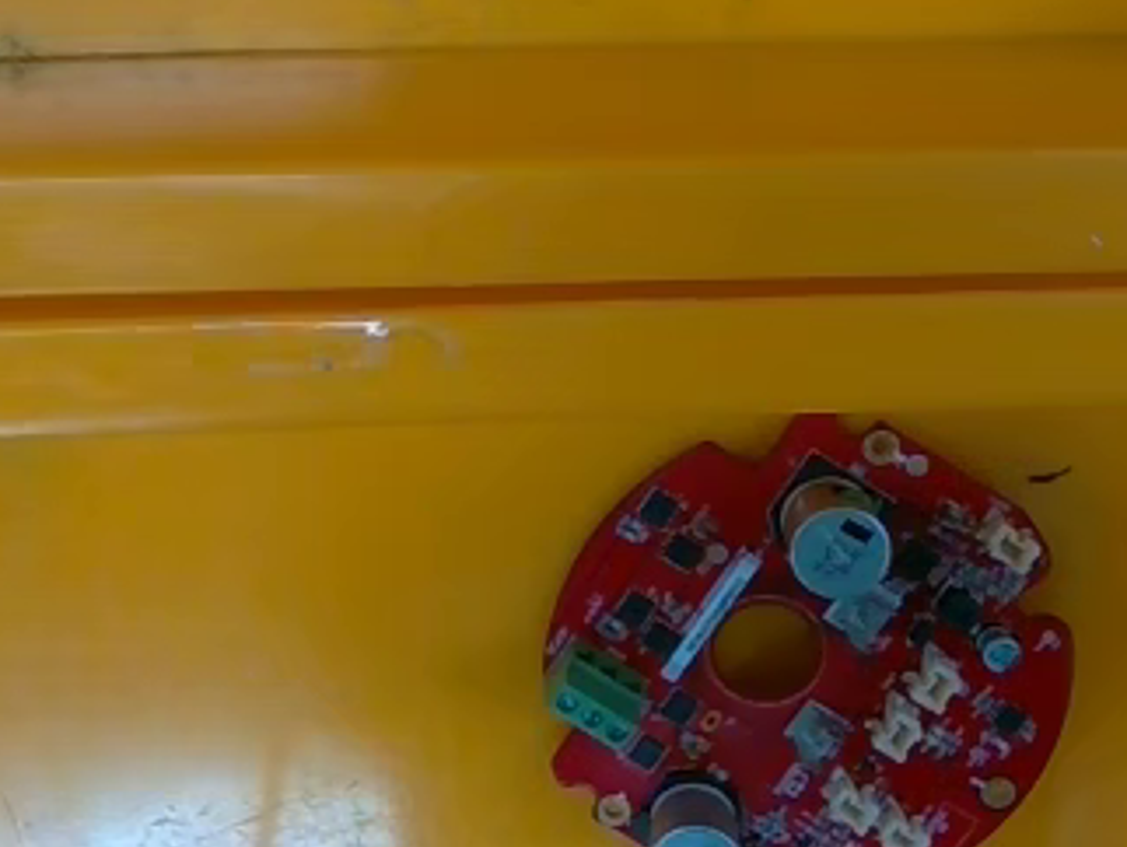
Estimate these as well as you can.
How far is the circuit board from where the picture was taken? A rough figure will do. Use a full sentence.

The estimated depth of the circuit board from the camera is 240 mm.

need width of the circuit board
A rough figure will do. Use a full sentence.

Side to side, the width of the circuit board is about 92 mm.

